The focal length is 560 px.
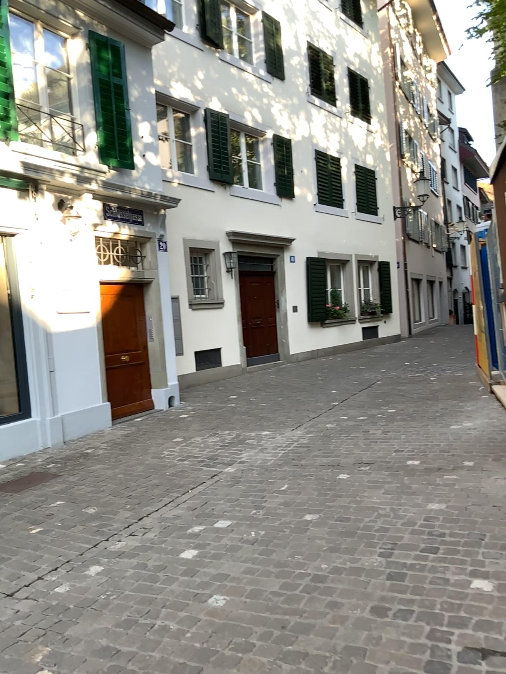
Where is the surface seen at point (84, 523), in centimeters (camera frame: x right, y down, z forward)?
(-115, 133, 385)

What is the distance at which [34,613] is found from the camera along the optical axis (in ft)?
8.84

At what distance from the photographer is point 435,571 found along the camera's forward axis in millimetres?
2684

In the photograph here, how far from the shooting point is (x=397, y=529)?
3.22 meters

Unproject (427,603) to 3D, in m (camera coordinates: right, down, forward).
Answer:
(0.75, 1.18, 2.42)

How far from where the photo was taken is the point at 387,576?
2.69 metres

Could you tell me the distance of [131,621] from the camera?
252 cm

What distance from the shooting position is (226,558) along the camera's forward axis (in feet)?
10.1

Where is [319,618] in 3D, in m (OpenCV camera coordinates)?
(0.29, 1.23, 2.39)

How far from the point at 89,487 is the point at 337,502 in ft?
7.06

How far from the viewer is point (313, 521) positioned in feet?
11.4

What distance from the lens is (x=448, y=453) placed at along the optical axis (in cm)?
461

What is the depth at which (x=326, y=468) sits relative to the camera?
4.55 m

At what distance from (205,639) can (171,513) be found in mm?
1618
